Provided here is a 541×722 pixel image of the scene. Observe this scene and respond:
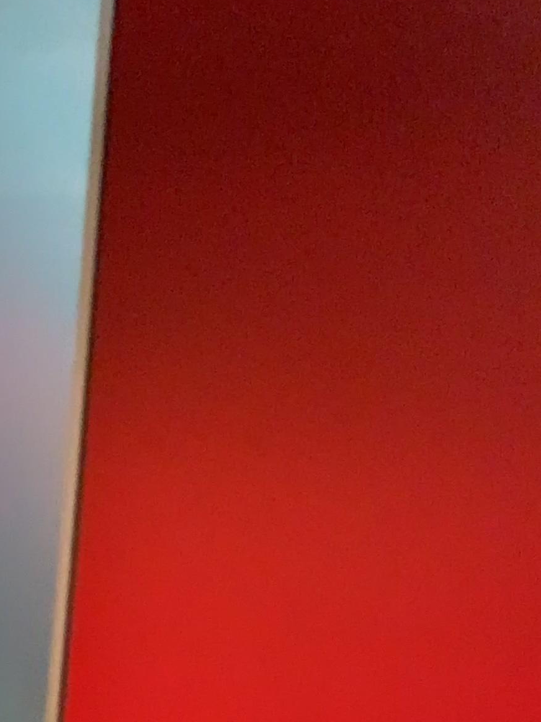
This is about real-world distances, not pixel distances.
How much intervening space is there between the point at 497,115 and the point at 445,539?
23 centimetres

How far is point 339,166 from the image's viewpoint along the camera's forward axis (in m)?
0.62

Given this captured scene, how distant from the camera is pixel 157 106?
75cm

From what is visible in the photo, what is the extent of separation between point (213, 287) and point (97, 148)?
0.19 metres

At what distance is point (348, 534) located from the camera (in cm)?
60

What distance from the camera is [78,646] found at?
79 centimetres

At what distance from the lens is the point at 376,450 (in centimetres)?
59

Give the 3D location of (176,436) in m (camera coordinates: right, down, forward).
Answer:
(-0.07, 0.05, 0.72)

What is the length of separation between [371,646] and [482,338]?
0.63 ft

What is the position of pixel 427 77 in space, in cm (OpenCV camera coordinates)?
(9, -16, 58)

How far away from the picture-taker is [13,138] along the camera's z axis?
1.10 metres

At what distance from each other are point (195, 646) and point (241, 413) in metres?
0.17

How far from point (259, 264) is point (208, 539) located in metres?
0.19

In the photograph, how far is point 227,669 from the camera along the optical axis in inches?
26.4

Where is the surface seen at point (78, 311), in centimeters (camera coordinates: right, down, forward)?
(-16, -4, 81)

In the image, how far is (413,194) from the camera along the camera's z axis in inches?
22.9

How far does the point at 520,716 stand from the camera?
517mm
